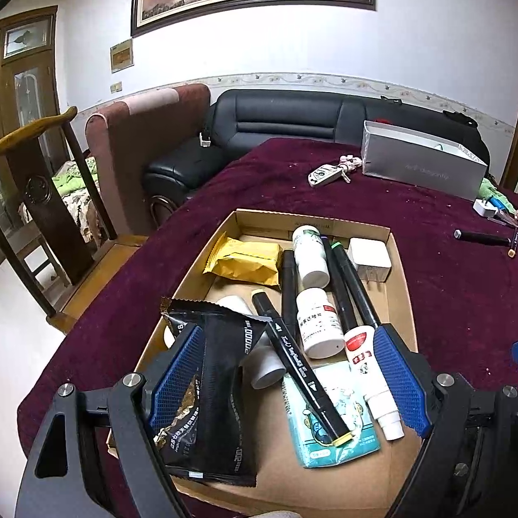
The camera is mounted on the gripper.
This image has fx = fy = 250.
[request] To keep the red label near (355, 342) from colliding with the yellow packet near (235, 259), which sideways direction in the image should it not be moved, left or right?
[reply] Left
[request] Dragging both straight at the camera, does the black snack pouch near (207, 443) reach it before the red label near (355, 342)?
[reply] Yes
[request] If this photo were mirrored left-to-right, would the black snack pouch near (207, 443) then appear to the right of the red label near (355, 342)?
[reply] Yes
